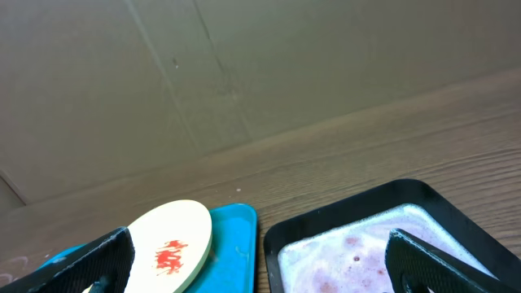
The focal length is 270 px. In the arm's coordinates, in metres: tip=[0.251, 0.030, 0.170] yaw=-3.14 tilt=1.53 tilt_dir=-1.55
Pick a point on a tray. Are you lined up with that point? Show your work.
Tray: pixel (402, 191)
Spot straight below the gripper: below the image
Gap right in the image: about 0.113 m
Gap up in the image: about 0.174 m
Image right, in the arm's axes = (cos(yaw), sin(yaw)) = (cos(-3.14), sin(-3.14)) = (-1.000, -0.002)
Image up, in the arm's axes = (-sin(yaw), cos(yaw)) = (0.002, -1.000)
Move = gap right * image right + gap up * image up = 0.113 * (-1.000, -0.002) + 0.174 * (0.002, -1.000) = (-0.113, -0.174) m
Goal = tip + move = (0.251, 0.030) + (-0.113, -0.174) = (0.138, -0.144) m
Length of the move = sqrt((-0.113)^2 + (-0.174)^2) = 0.207 m
Lined up (within 0.02 m)? 0.207 >= 0.02, so no
